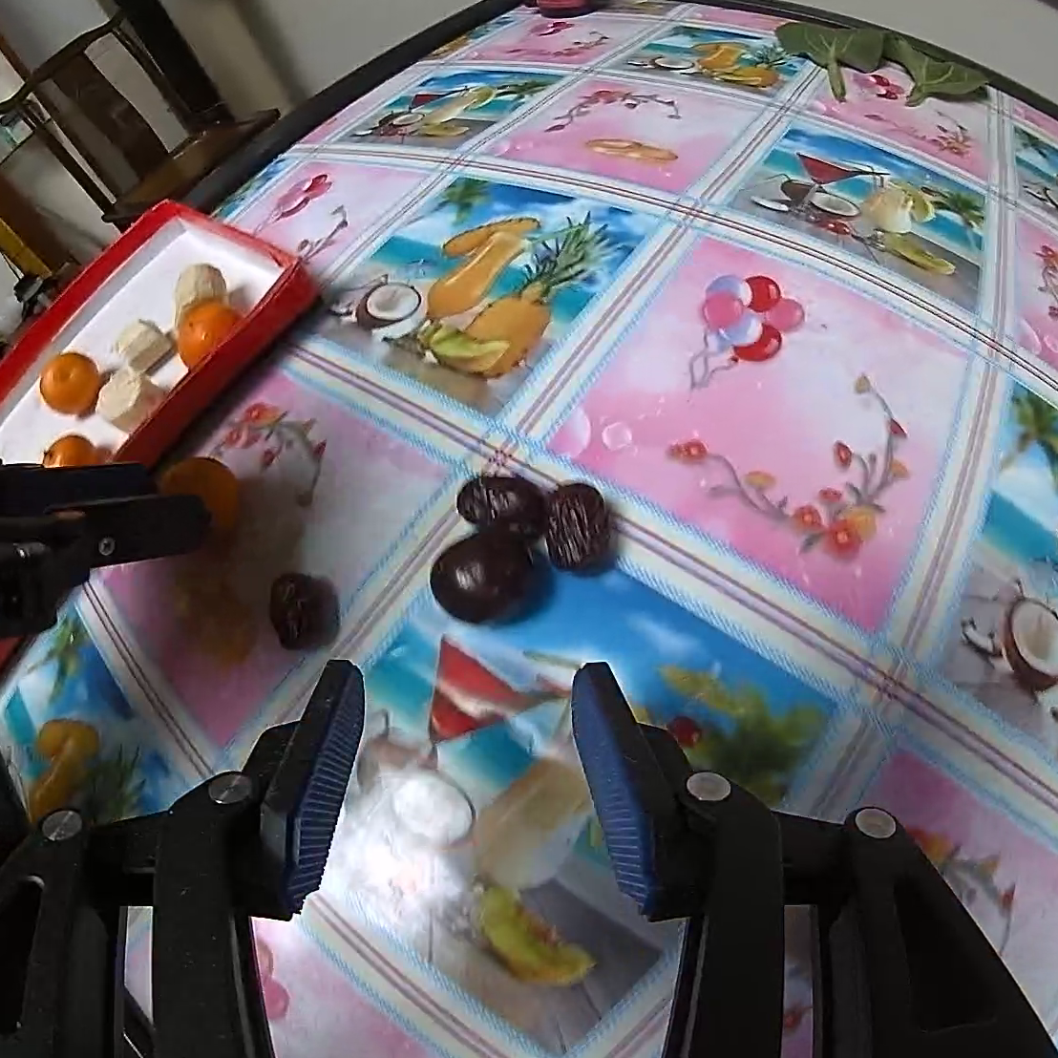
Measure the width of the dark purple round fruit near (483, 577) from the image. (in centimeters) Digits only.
3.0
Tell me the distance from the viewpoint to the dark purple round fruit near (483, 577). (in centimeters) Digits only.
16.1
